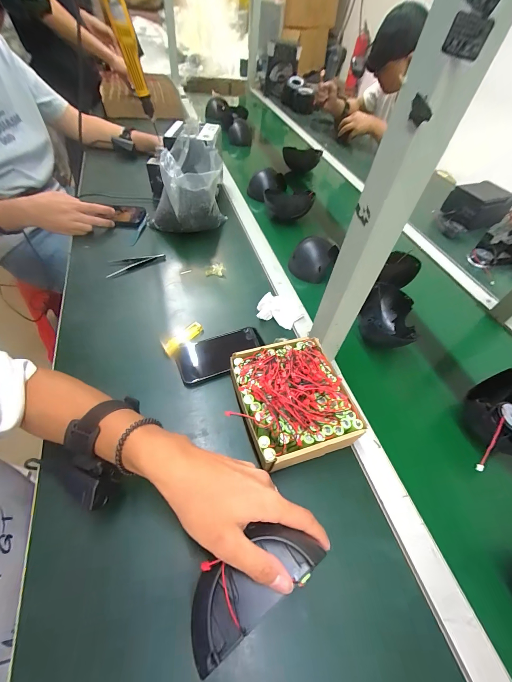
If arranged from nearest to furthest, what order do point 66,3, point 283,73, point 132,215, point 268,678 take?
point 268,678, point 132,215, point 66,3, point 283,73

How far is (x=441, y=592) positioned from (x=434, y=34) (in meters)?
0.510

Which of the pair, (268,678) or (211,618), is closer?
(211,618)

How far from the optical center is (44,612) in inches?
10.48

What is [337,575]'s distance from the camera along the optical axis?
0.319m

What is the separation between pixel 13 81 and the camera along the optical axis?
32.41 inches

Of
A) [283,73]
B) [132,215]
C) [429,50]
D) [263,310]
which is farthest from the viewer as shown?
[283,73]

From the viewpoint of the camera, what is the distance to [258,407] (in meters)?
0.376

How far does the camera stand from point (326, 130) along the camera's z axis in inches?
53.80

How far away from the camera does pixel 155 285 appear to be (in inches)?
22.77

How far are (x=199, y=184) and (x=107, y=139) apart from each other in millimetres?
655

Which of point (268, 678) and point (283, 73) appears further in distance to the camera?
point (283, 73)

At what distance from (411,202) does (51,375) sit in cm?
43.6

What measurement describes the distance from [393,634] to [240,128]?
4.717 ft

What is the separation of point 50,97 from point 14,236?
47.8cm

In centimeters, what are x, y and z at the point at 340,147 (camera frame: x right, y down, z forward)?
(38.1, -87.1, 129.4)

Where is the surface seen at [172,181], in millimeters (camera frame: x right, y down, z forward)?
(-178, -338, 611)

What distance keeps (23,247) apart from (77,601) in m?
0.963

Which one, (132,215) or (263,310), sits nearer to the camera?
(263,310)

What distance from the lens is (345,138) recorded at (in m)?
1.237

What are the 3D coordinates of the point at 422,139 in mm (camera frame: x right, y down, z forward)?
(137, -166, 237)

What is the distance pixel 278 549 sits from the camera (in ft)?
0.857

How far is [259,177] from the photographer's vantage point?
2.770ft
